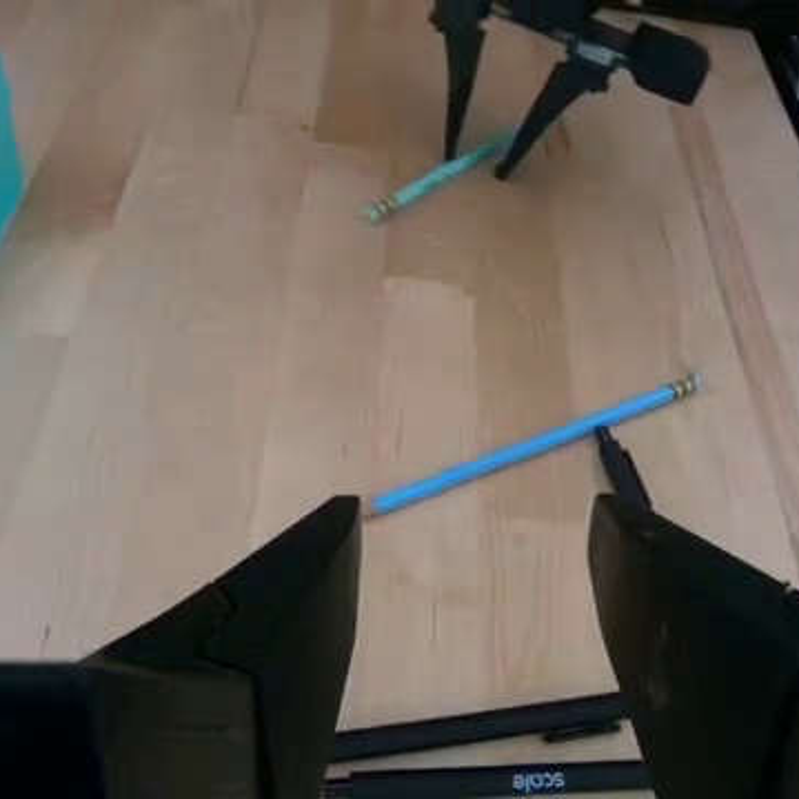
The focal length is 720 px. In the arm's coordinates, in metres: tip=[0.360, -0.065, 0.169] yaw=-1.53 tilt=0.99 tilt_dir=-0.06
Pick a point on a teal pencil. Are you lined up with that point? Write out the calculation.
Teal pencil: pixel (385, 209)
Going straight down, the gripper lands at: (372, 755)
Error right in the picture ~ -0.003 m
Error up in the picture ~ 0.276 m
Picture right, in the arm's axes = (cos(yaw), sin(yaw)) = (cos(-1.53), sin(-1.53)) = (0.041, -0.999)
Picture up, in the arm's axes = (-sin(yaw), cos(yaw)) = (0.999, 0.041)
Move = error right * picture right + error up * picture up = -0.003 * (0.041, -0.999) + 0.276 * (0.999, 0.041) = (0.276, 0.014) m
Goal = tip + move = (0.360, -0.065) + (0.276, 0.014) = (0.636, -0.051) m
Distance to move = sqrt(0.276**2 + 0.014**2) = 0.276 m
Lined up (within 0.02 m)? 0.276 >= 0.02, so no
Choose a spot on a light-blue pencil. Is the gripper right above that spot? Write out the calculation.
Light-blue pencil: pixel (438, 484)
Going straight down, the gripper lands at: (372, 755)
Error right in the picture ~ 0.024 m
Error up in the picture ~ 0.106 m
Picture right, in the arm's axes = (cos(yaw), sin(yaw)) = (cos(-1.53), sin(-1.53)) = (0.041, -0.999)
Picture up, in the arm's axes = (-sin(yaw), cos(yaw)) = (0.999, 0.041)
Move = error right * picture right + error up * picture up = 0.024 * (0.041, -0.999) + 0.106 * (0.999, 0.041) = (0.107, -0.020) m
Goal = tip + move = (0.360, -0.065) + (0.107, -0.020) = (0.467, -0.085) m
Distance to move = sqrt(0.107**2 + (-0.020)**2) = 0.109 m
Lined up (within 0.02 m)? 0.109 >= 0.02, so no
